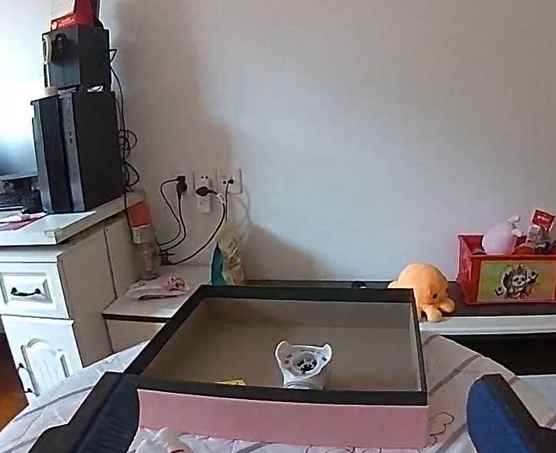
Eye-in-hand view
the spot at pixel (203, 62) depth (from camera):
154.9 cm
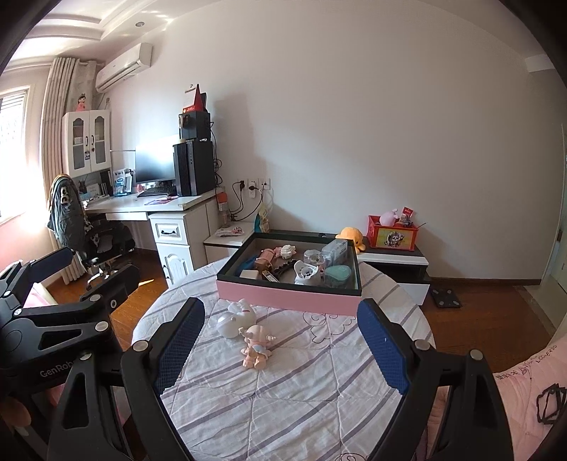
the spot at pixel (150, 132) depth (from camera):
156.0 cm
